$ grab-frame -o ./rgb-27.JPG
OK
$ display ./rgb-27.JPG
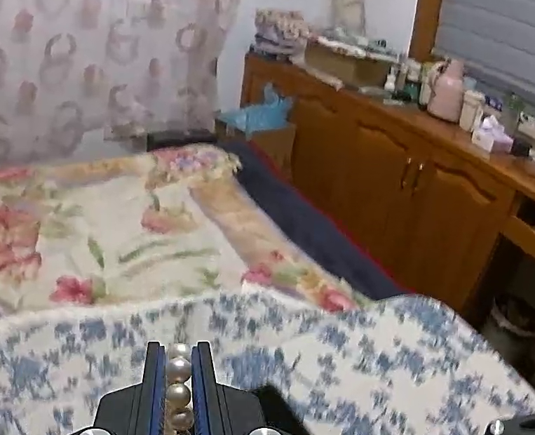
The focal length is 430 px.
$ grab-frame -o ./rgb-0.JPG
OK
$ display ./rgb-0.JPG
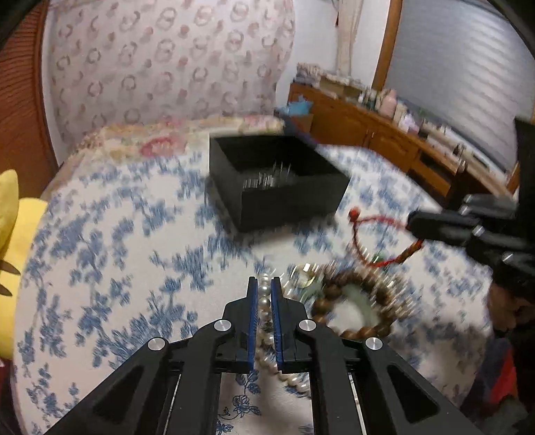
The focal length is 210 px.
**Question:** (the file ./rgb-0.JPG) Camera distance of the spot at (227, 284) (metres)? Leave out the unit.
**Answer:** 0.17

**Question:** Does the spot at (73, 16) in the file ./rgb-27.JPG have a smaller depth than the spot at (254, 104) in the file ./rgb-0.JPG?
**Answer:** Yes.

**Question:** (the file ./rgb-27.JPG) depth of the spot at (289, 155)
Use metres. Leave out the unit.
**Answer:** 1.99

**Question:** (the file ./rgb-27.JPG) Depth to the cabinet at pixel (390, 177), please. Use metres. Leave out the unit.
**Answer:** 1.59

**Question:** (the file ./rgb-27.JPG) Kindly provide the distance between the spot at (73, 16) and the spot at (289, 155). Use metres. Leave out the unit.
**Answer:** 1.16

